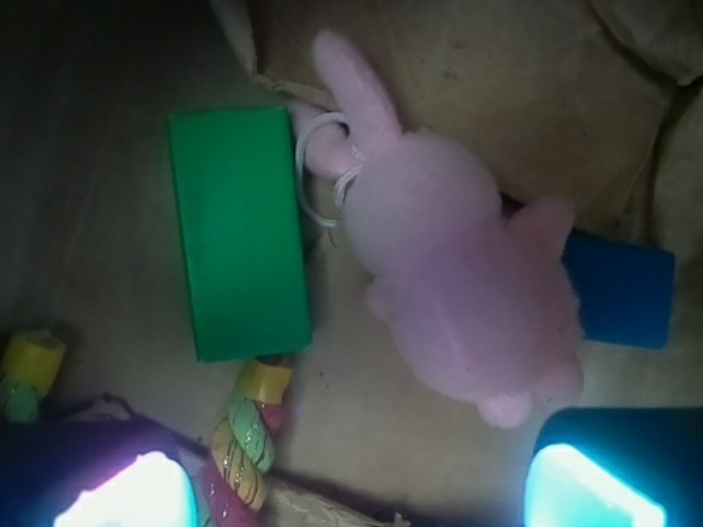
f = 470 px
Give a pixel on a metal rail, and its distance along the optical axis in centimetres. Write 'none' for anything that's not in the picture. none
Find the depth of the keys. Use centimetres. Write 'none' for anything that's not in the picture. none
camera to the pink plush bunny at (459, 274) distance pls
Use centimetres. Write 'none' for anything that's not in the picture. Roughly 10.5cm.
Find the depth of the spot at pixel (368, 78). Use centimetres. Roughly 11.7cm.
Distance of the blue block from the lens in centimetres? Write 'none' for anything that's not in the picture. Roughly 13.5cm.
